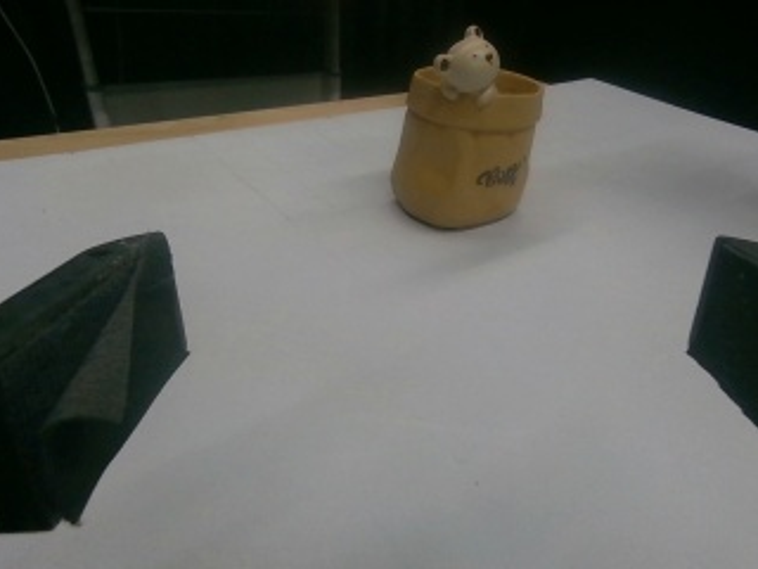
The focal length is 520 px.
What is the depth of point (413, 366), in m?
0.207
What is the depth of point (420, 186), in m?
0.293
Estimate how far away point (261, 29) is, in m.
1.640
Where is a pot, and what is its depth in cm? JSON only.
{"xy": [467, 155], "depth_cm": 27.6}
